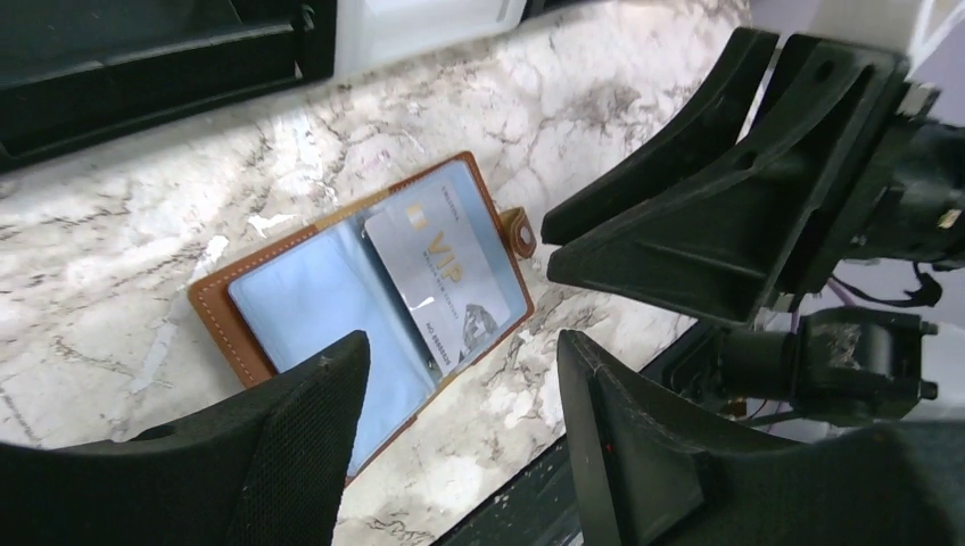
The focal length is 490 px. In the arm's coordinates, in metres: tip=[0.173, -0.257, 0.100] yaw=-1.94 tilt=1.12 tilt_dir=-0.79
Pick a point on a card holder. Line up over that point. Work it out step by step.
Card holder: at (310, 290)
Spot straight below the gripper: (330, 334)
Error right in the picture: about -0.013 m
Error up in the picture: about 0.019 m
Picture right, in the arm's axes = (cos(yaw), sin(yaw)) = (cos(-1.94), sin(-1.94)) = (-0.361, -0.933)
Picture up, in the arm's axes = (-sin(yaw), cos(yaw)) = (0.933, -0.361)
Move = error right * picture right + error up * picture up = -0.013 * (-0.361, -0.933) + 0.019 * (0.933, -0.361) = (0.022, 0.005) m
Target = tip + move = (0.173, -0.257) + (0.022, 0.005) = (0.195, -0.252) m
Length of the move = sqrt(0.022^2 + 0.005^2) = 0.023 m
Lined up already (within 0.02 m)? 0.023 >= 0.02, so no
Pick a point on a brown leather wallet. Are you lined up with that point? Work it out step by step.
Brown leather wallet: at (209, 298)
Spot straight below the gripper: (330, 334)
Error right in the picture: about -0.052 m
Error up in the picture: about 0.014 m
Picture right, in the arm's axes = (cos(yaw), sin(yaw)) = (cos(-1.94), sin(-1.94)) = (-0.361, -0.933)
Picture up, in the arm's axes = (-sin(yaw), cos(yaw)) = (0.933, -0.361)
Move = error right * picture right + error up * picture up = -0.052 * (-0.361, -0.933) + 0.014 * (0.933, -0.361) = (0.032, 0.043) m
Target = tip + move = (0.173, -0.257) + (0.032, 0.043) = (0.205, -0.214) m
Length of the move = sqrt(0.032^2 + 0.043^2) = 0.054 m
Lined up (within 0.02 m)? 0.054 >= 0.02, so no
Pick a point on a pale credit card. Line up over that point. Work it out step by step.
Pale credit card: at (420, 232)
Spot straight below the gripper: (330, 334)
Error right in the picture: about 0.038 m
Error up in the picture: about 0.049 m
Picture right, in the arm's axes = (cos(yaw), sin(yaw)) = (cos(-1.94), sin(-1.94)) = (-0.361, -0.933)
Picture up, in the arm's axes = (-sin(yaw), cos(yaw)) = (0.933, -0.361)
Move = error right * picture right + error up * picture up = 0.038 * (-0.361, -0.933) + 0.049 * (0.933, -0.361) = (0.032, -0.053) m
Target = tip + move = (0.173, -0.257) + (0.032, -0.053) = (0.205, -0.310) m
Length of the move = sqrt(0.032^2 + (-0.053)^2) = 0.062 m
Lined up already (within 0.02 m)? 0.062 >= 0.02, so no
